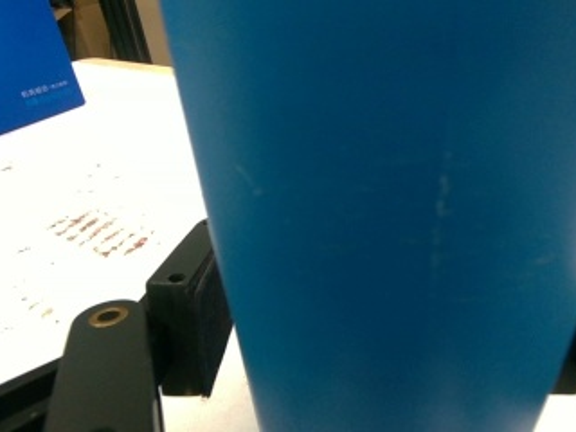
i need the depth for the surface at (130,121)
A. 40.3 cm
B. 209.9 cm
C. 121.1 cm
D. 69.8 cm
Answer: A.
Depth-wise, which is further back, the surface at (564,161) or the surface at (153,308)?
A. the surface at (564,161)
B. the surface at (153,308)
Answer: B.
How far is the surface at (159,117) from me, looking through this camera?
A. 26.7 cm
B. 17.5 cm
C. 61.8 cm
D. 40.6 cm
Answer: D.
